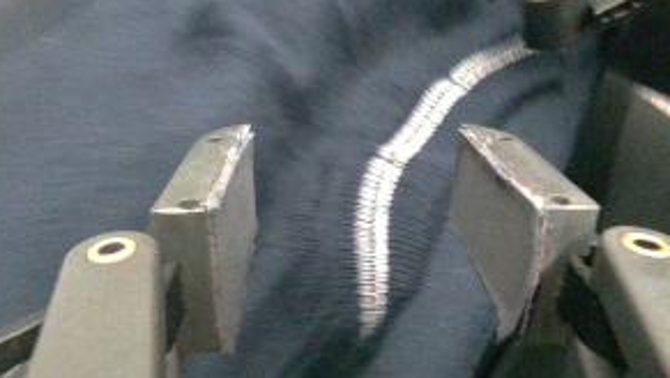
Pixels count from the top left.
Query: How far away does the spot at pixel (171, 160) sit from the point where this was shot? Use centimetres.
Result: About 15.6 centimetres
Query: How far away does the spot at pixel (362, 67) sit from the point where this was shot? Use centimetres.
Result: About 19.8 centimetres
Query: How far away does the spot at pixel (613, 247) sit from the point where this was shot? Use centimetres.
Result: About 7.4 centimetres
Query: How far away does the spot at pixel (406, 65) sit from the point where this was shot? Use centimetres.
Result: About 20.4 centimetres
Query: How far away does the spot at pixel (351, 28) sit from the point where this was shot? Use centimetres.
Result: About 19.8 centimetres
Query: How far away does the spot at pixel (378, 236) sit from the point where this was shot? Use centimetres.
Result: About 15.6 centimetres
